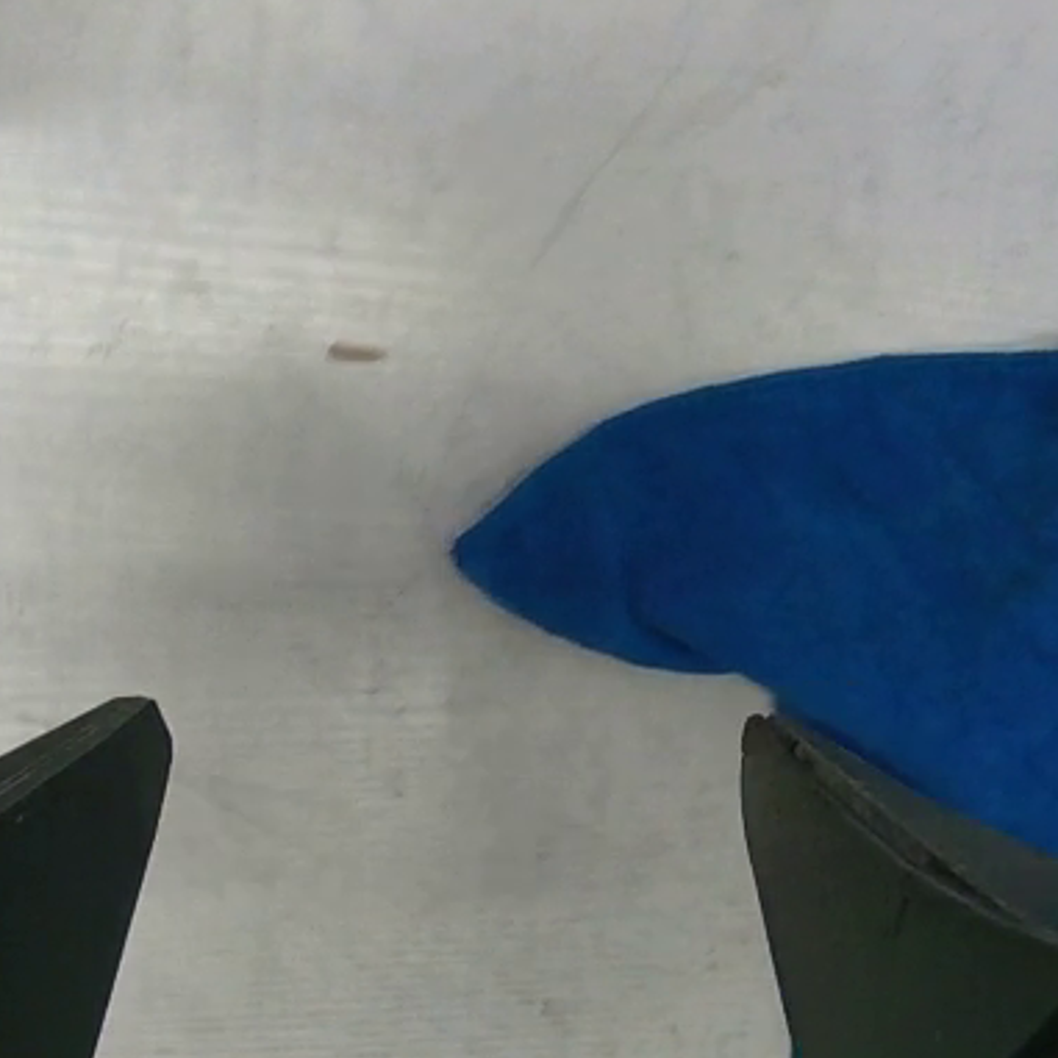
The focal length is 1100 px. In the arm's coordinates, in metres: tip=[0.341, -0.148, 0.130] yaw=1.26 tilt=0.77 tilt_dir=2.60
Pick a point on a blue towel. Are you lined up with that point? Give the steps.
Blue towel: at (1001, 567)
Spot straight below the gripper: (372, 617)
Error right in the picture ≈ 0.160 m
Error up in the picture ≈ 0.009 m
Picture right, in the arm's axes = (cos(yaw), sin(yaw)) = (cos(1.26), sin(1.26)) = (0.306, 0.952)
Picture up, in the arm's axes = (-sin(yaw), cos(yaw)) = (-0.952, 0.306)
Move = error right × picture right + error up × picture up = 0.160 × (0.306, 0.952) + 0.009 × (-0.952, 0.306) = (0.040, 0.155) m
Goal = tip + move = (0.341, -0.148) + (0.040, 0.155) = (0.381, 0.007) m
Length of the move = √(0.040² + 0.155²) = 0.160 m
Lined up (within 0.02 m)? 0.160 ≥ 0.02, so no
